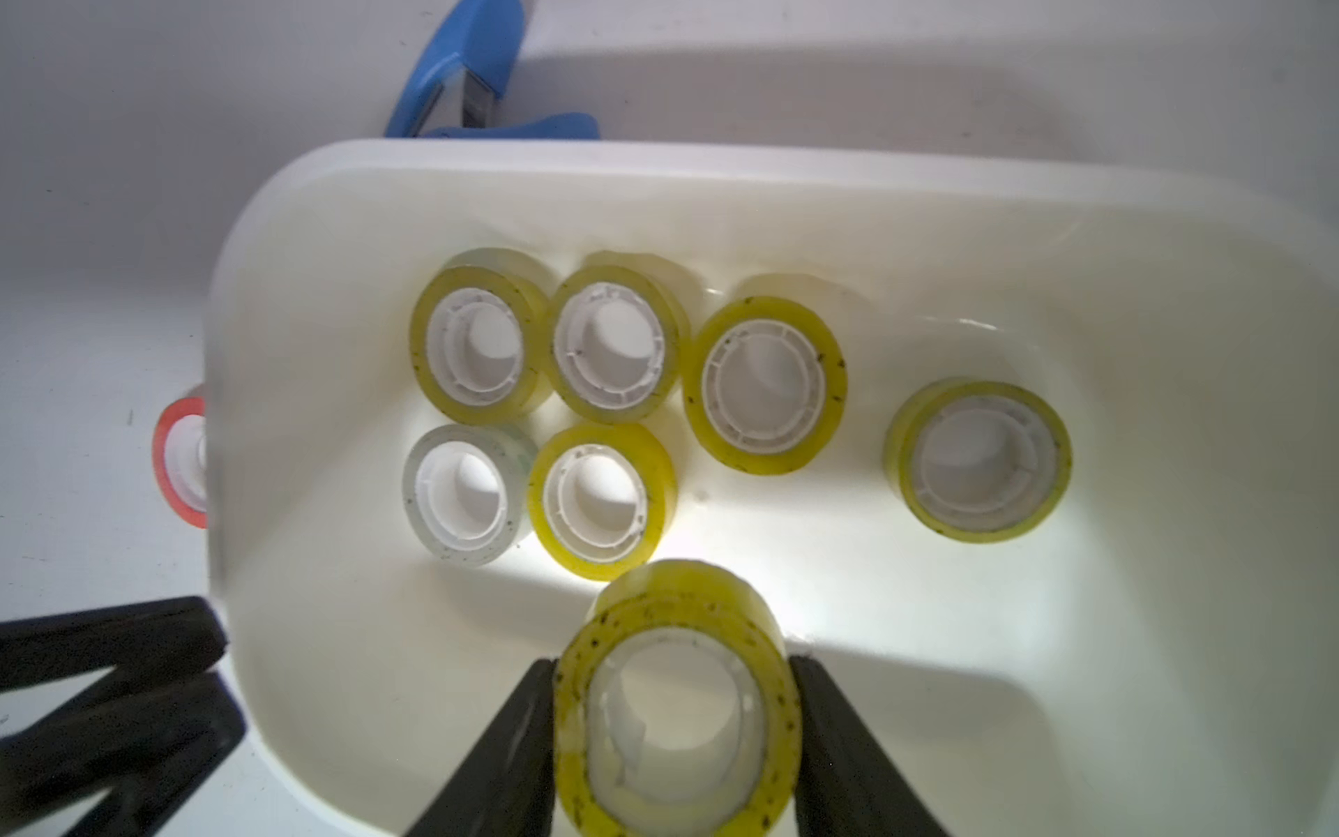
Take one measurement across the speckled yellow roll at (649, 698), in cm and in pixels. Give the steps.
Real size ≈ 4.0 cm
Endpoints: (554, 698), (798, 698)
Size in pixels = 798 − 554 = 244 px
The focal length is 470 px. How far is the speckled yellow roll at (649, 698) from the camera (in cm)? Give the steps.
Distance from the camera = focal length × real size ÷ size in pixels = 470 × 4.0 ÷ 244 = 7.7 cm
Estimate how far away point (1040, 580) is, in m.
0.144
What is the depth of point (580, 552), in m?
0.157
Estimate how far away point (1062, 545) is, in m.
0.141
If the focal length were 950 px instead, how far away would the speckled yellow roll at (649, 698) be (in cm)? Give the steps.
Distance from the camera = focal length × real size ÷ size in pixels = 950 × 4.0 ÷ 244 = 15.6 cm
